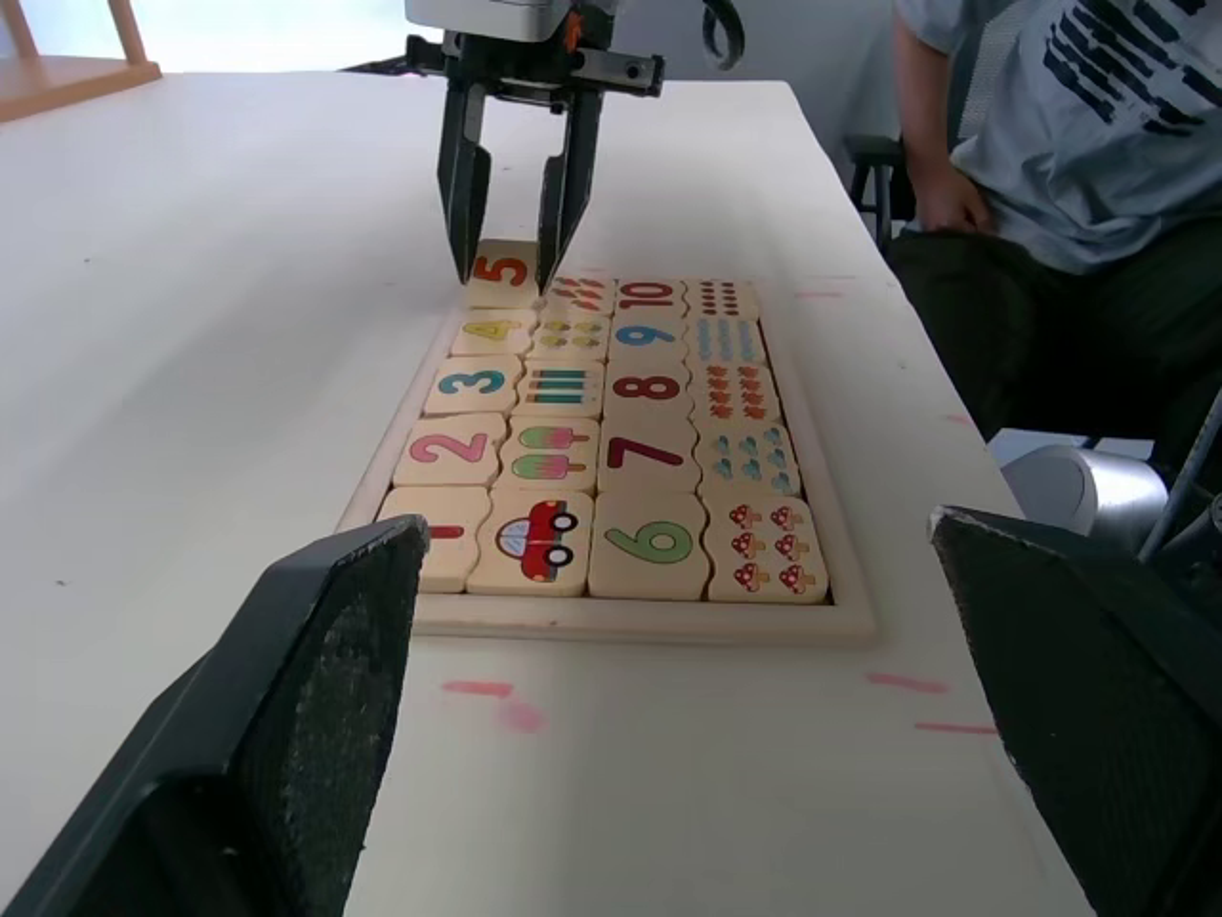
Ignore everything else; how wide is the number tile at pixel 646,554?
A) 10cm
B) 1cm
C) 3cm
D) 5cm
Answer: C
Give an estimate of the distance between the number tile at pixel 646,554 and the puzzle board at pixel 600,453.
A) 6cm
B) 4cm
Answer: B
